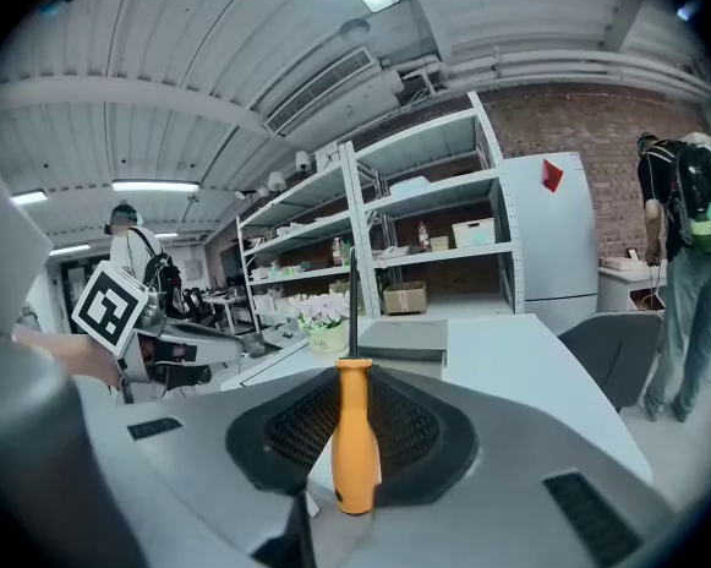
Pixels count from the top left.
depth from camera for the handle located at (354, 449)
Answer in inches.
3.7 inches.
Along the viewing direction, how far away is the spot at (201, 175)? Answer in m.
2.163 metres.
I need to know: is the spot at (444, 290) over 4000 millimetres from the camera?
No.
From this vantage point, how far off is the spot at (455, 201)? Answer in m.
1.371 metres.
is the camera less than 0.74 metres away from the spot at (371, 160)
No.
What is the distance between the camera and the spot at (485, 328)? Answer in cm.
50.0 centimetres.
